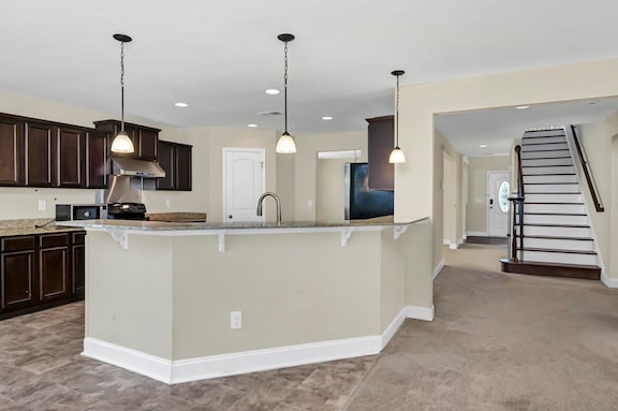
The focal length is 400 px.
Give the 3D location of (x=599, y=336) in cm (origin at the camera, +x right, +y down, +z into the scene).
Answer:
(262, 118, 363)

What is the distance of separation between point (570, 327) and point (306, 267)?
109 inches

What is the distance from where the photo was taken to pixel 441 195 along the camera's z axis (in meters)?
6.33

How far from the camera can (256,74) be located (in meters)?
3.92

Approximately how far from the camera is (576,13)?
2.60 m

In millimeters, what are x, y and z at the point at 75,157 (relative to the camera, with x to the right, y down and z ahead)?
(-2839, -587, 4889)

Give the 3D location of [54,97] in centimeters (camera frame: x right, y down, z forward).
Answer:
(-297, -126, 468)

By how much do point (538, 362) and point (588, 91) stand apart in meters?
2.29

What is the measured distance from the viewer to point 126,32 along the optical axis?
2912 millimetres

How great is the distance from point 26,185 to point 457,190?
816 cm

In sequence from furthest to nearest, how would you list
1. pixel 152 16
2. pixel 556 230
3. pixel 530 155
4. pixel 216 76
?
pixel 530 155, pixel 556 230, pixel 216 76, pixel 152 16

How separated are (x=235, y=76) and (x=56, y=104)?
8.43ft

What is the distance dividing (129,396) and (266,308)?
102 cm

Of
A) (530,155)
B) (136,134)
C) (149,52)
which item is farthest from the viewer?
(530,155)

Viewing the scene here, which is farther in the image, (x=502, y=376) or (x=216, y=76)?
(x=216, y=76)

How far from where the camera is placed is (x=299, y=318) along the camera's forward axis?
302 cm

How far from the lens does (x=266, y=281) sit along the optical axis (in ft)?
9.62

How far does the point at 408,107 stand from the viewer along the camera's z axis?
165 inches

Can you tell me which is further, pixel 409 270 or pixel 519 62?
pixel 409 270

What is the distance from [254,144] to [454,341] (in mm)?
4649

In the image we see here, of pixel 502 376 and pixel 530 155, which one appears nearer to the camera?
pixel 502 376

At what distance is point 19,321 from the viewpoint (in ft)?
13.2

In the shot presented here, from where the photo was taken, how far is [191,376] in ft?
8.93
